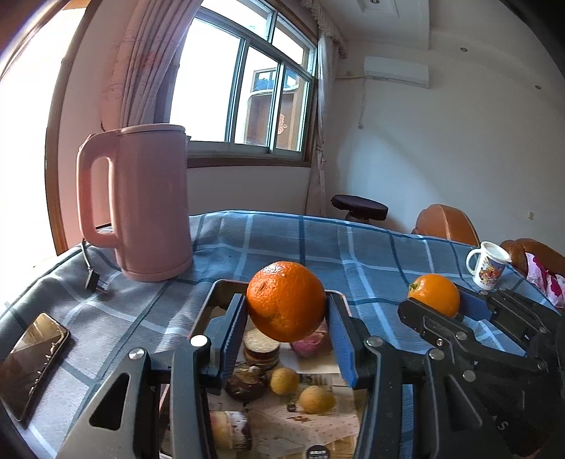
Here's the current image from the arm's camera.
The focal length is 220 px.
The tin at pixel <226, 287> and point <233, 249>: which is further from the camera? Checking the tin at pixel <226, 287> against point <233, 249>, the farther from the camera turns out to be point <233, 249>.
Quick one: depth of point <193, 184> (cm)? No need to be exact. In camera coordinates, point <193, 184> has a depth of 114 cm.
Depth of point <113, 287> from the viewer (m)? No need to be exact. The camera sees point <113, 287> at a depth of 0.25 m.
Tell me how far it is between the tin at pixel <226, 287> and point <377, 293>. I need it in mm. The tin at pixel <226, 287> and point <377, 293> sit about 231 mm from each other.
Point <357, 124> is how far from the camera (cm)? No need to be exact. Point <357, 124> has a depth from the camera of 226 cm.
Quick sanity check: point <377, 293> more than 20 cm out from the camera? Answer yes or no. Yes.
